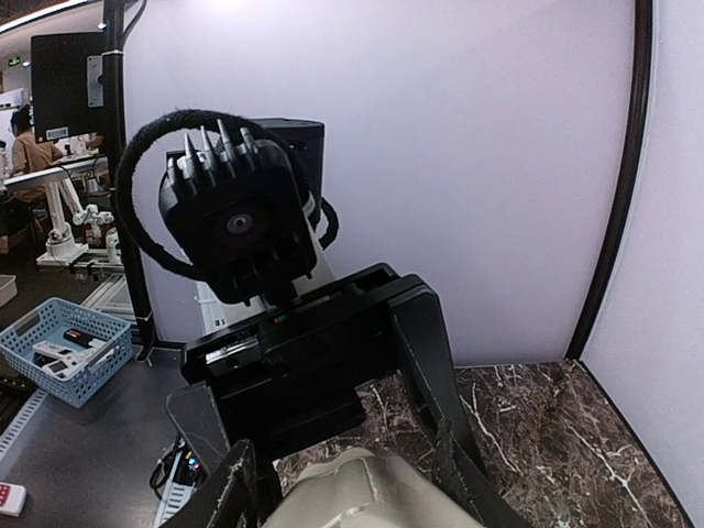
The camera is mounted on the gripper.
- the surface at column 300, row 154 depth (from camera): 18.9 centimeters
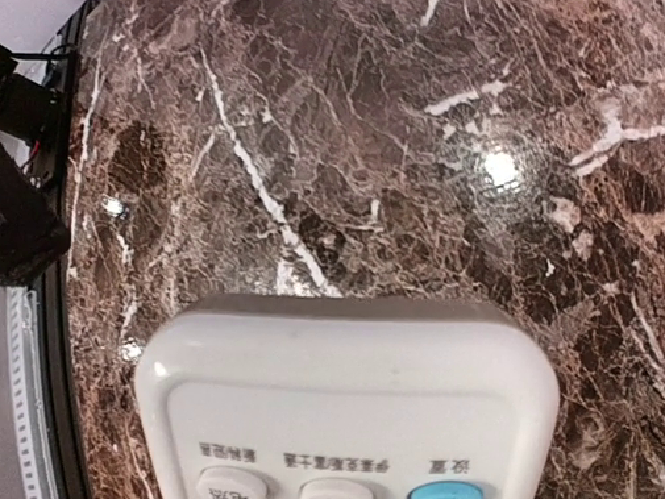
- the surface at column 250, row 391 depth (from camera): 4.6 centimeters
